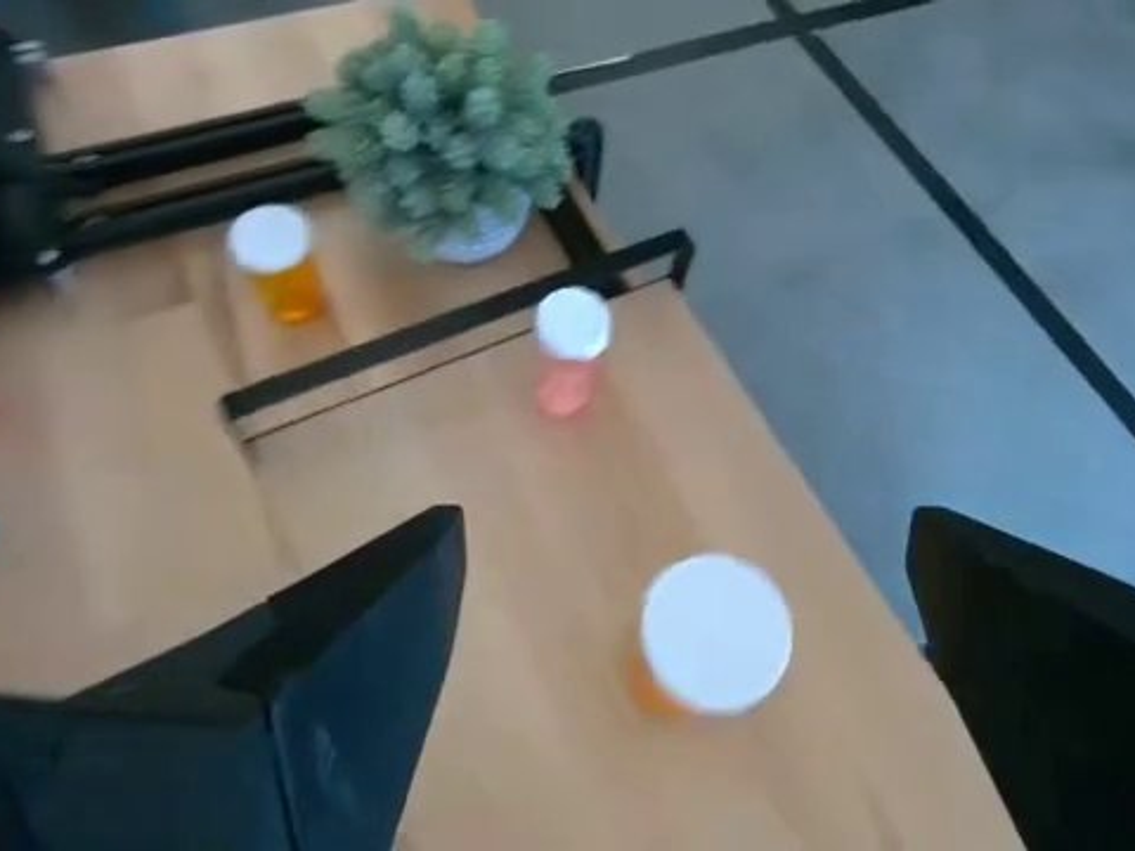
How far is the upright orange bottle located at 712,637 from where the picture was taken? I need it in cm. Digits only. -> 22.5
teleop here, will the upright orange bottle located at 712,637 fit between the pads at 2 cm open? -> Nope
